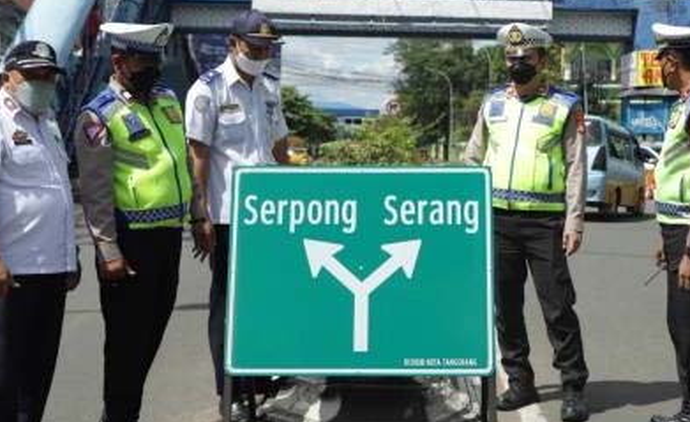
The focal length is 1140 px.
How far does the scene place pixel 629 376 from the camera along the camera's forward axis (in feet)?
23.2

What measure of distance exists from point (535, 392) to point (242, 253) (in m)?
2.20

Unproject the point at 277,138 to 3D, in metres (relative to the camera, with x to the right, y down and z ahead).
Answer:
(-0.36, -0.38, 6.05)

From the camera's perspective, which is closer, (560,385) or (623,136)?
(560,385)

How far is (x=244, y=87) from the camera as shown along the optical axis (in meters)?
5.78

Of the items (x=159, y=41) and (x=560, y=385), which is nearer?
(x=159, y=41)

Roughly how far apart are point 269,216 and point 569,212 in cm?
176

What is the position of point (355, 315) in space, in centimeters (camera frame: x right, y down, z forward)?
(5, 45, 491)

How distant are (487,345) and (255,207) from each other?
1162 millimetres

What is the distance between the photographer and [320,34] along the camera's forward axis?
43.3m

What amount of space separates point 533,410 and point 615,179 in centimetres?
1575

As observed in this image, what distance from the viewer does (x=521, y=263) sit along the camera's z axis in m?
6.07

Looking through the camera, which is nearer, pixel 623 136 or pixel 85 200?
pixel 85 200

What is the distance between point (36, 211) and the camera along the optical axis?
489cm

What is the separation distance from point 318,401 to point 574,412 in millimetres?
1405

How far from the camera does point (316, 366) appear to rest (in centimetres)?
486

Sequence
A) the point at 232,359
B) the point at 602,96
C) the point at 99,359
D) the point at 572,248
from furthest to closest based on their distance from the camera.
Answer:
the point at 602,96 > the point at 99,359 > the point at 572,248 > the point at 232,359

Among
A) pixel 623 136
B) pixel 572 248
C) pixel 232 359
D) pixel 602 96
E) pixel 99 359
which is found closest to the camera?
pixel 232 359

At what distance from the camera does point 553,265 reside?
19.3ft

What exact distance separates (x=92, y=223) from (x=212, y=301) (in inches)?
36.4

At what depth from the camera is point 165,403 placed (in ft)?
21.2

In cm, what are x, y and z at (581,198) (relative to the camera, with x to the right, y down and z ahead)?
(123, -6, 587)

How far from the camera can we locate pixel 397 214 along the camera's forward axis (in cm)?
494
